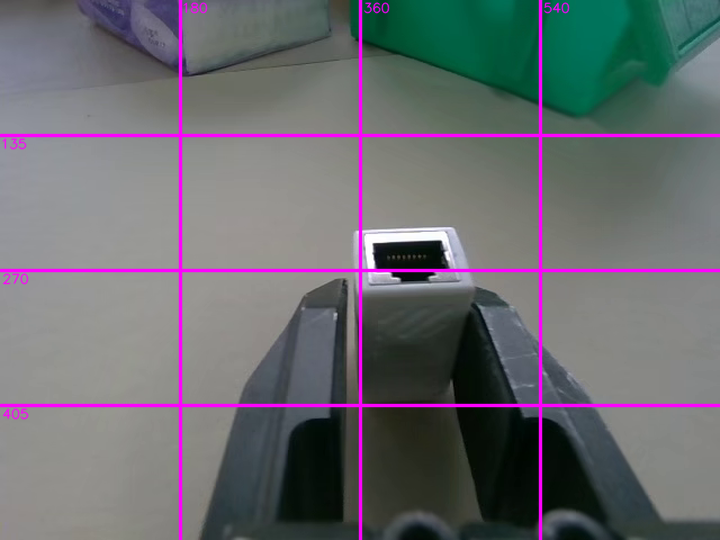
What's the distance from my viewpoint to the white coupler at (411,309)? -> Roughly 3.0 inches.
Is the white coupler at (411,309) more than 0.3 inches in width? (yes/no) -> Yes.
